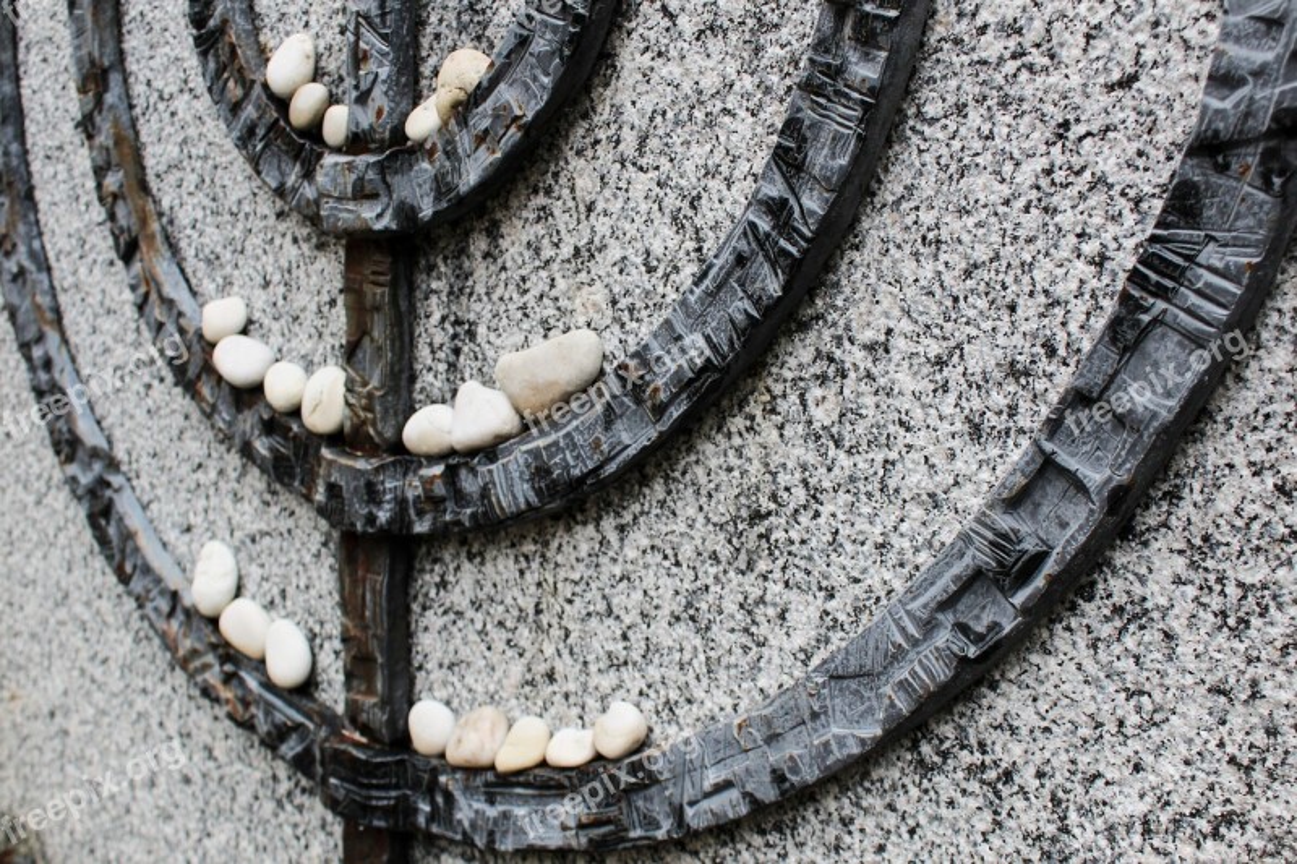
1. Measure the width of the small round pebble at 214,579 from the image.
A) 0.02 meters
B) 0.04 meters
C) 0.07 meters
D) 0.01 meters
A
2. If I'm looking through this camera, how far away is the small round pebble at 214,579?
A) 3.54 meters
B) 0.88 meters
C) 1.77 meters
B
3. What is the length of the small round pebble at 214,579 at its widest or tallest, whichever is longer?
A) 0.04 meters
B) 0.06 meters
A
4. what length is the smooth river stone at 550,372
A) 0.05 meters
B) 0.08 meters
A
